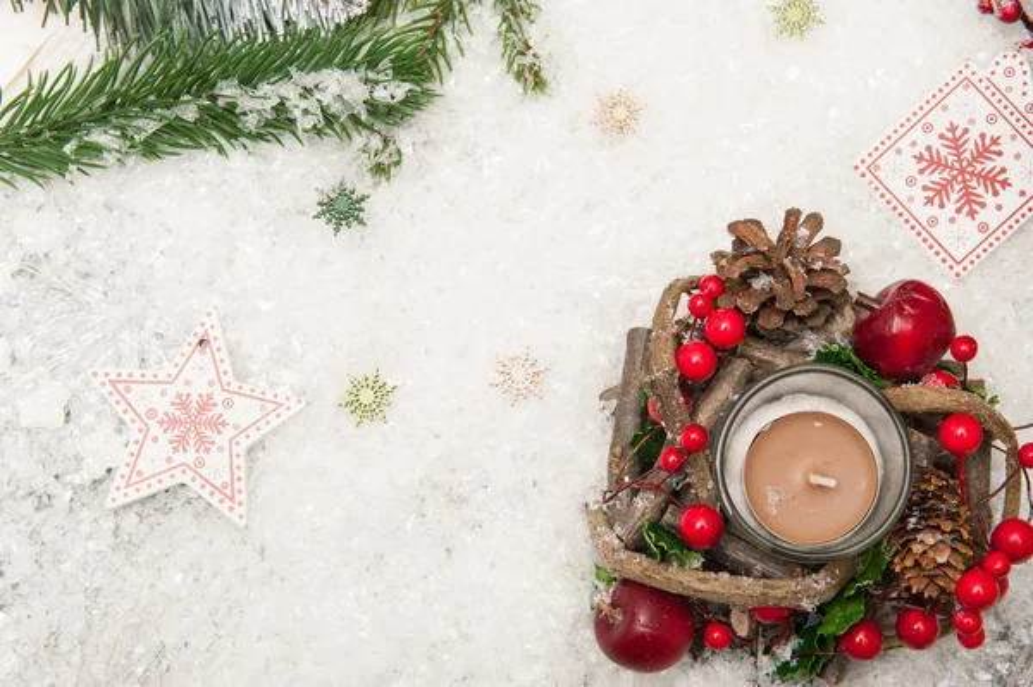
the depth at the candle seen at <811, 464>? Measure in cm.
39.9
How far into the scene is the pine cone seen at <932, 539>, counting from the camera? Measure in cm.
39.5
What's the z-distance of the white card with red snowflake print seen at <191, 424> from the camera? Measure in cm.
45.4
Camera distance of the red apple seen at <904, 331>? Measure in cm.
40.3
The spot at <81, 391> — depth? Measure in cm.
46.2
